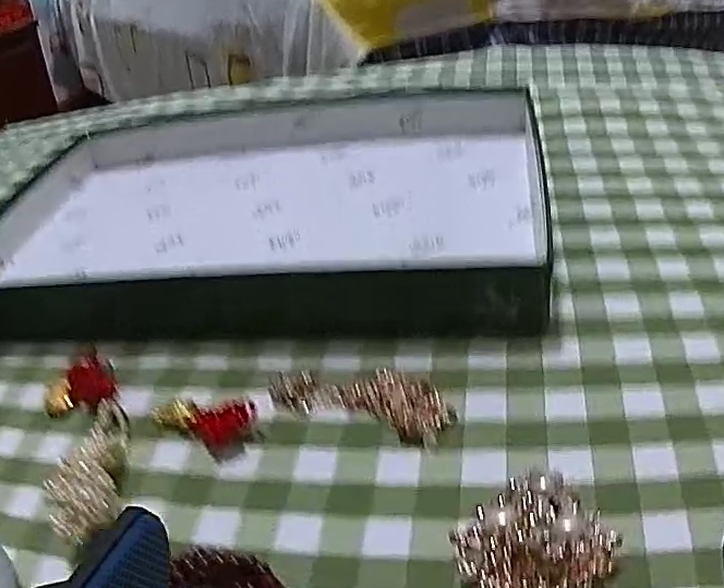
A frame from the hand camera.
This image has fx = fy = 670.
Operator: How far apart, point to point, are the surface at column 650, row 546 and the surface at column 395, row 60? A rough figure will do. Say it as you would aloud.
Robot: sixty-six centimetres
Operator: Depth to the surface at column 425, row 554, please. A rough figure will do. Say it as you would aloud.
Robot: nineteen centimetres
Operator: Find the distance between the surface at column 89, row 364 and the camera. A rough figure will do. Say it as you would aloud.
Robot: twenty-eight centimetres
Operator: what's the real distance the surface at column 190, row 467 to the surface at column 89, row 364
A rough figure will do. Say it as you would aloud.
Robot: eight centimetres
